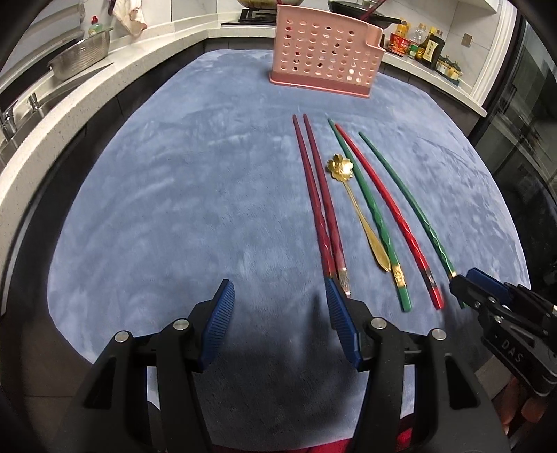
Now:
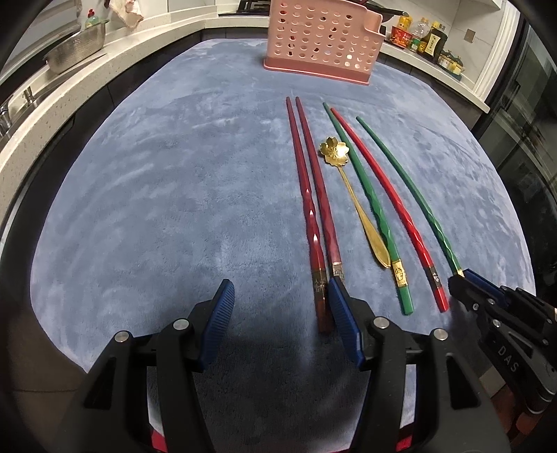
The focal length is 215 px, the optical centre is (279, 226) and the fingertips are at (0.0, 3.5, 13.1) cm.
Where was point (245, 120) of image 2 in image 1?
[257, 138]
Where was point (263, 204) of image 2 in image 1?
[279, 217]
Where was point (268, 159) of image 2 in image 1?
[281, 176]
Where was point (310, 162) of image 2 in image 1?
[318, 178]
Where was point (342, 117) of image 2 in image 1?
[346, 133]
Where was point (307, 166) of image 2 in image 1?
[315, 181]
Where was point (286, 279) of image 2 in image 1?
[301, 283]
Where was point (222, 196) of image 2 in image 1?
[242, 210]
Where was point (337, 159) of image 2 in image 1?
[342, 174]
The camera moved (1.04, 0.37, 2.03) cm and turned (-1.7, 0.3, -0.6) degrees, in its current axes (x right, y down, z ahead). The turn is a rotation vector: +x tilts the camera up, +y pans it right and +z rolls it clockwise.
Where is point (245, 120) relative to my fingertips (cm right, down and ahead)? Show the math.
Same point in image 1: (257, 138)
Lens distortion: too large to triangulate
Depth ~ 19.6 cm
Right of the camera ~ -3.4 cm
Down from the camera ~ -10.6 cm
From the fingertips = (right, down, depth) - fingertips = (-3.4, -10.6, 19.6) - (0.0, 3.5, 13.1) = (-3.4, -14.1, 6.5) cm
Between the fingers? no
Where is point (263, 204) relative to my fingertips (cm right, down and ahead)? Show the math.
Same point in image 1: (279, 217)
Lens distortion: small
Corrected for the turn = (279, 217) rotated by (1.7, -0.3, 0.6) degrees = (278, 211)
Shift in x = 278 - 263 = 15 px
Pixels from centre = 278 - 279 = -1 px
Depth = (focal length * move right - pixels from centre * move ahead) / shift = (215 * 1.04 - (-1) * 2.03) / 15 = (223.6 - (-2.03)) / 15 = 225.63 / 15 = 15.0 cm
Right of the camera = (x - centre x) * depth / focal length = (263 - 279) * 15.0 / 215 = -1.1 cm
Down from the camera = (y - centre y) * depth / focal length = (204 - 226) * 15.0 / 215 = -1.5 cm
From the fingertips = (right, down, depth) - fingertips = (-1.1, -1.5, 15.0) - (0.0, 3.5, 13.1) = (-1.1, -5.0, 1.9) cm
Between the fingers? no
